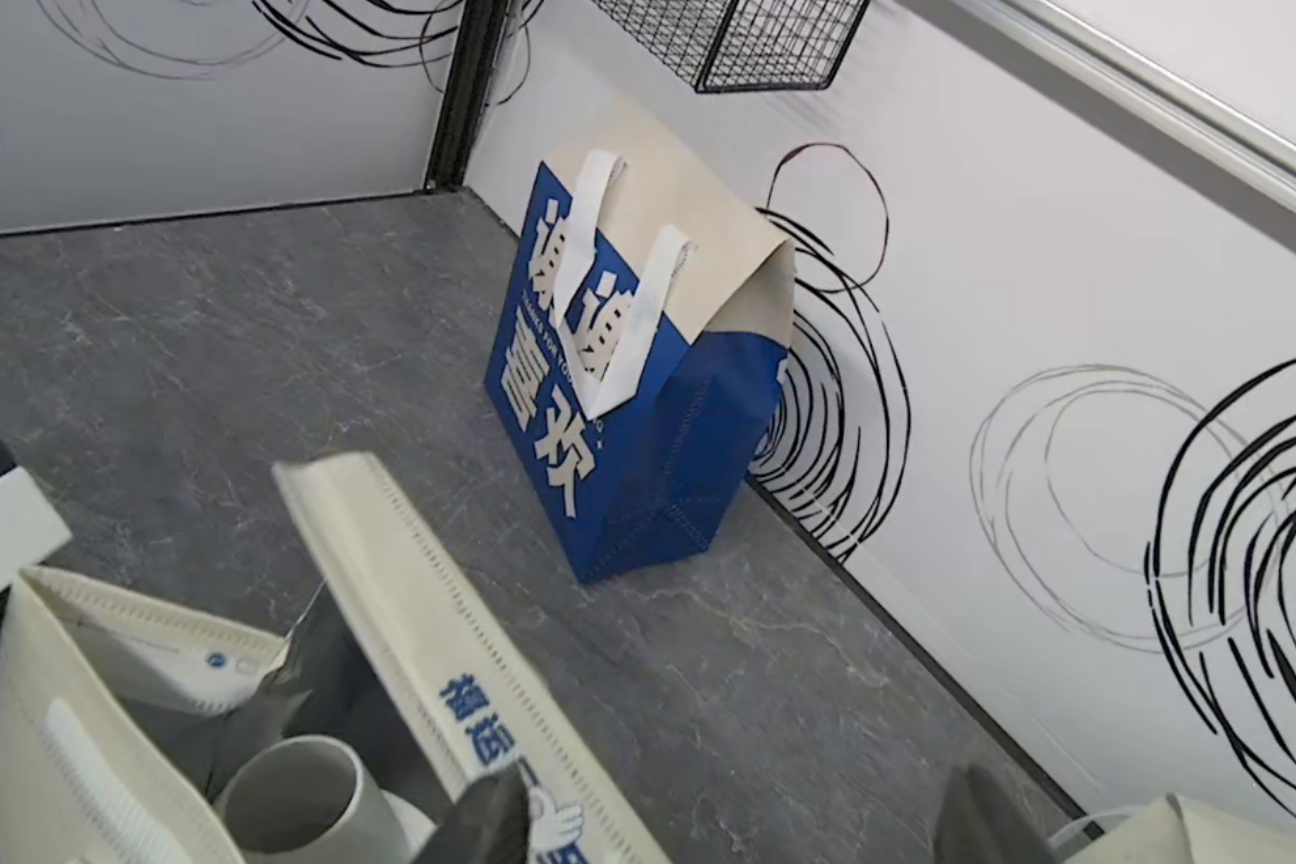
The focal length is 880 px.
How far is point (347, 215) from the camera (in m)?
0.813
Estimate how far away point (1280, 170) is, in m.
0.494
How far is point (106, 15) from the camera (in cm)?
66.2
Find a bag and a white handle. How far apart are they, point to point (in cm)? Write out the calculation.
Bag: pixel (650, 288), depth ≈ 53.5 cm
White handle: pixel (607, 391), depth ≈ 54.0 cm
Difference in the image plane ≈ 6.5 cm
Depth difference = 54.0 - 53.5 = 0.5 cm
Distance = √(difference in the image plane² + depth difference²) = √(6.5² + 0.5²) = 6.5 cm
